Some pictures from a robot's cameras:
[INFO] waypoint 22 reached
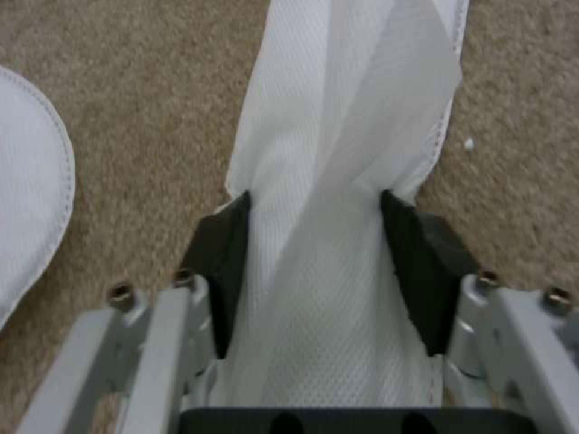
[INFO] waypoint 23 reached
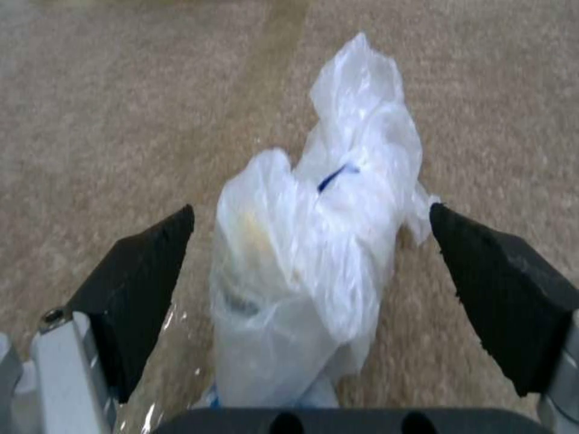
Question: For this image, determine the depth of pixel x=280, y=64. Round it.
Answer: 0.27 metres.

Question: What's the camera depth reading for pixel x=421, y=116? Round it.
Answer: 0.21 metres.

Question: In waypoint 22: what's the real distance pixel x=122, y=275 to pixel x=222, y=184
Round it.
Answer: 0.06 metres.

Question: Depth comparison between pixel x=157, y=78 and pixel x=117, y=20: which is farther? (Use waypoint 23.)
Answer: Pixel x=117, y=20.

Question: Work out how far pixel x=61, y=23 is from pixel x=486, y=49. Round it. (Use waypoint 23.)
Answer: 0.48 metres.

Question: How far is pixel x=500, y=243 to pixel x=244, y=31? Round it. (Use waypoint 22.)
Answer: 0.18 metres.

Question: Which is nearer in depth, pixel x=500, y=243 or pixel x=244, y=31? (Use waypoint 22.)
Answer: Pixel x=500, y=243.

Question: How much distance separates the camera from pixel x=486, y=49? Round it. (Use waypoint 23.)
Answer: 0.25 metres.

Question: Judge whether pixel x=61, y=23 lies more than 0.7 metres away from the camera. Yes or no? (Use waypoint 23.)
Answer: No.

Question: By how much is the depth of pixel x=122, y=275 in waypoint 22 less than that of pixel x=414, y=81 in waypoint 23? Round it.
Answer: 0.09 metres.

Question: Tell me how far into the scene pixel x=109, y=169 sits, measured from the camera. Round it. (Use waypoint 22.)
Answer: 0.17 metres.

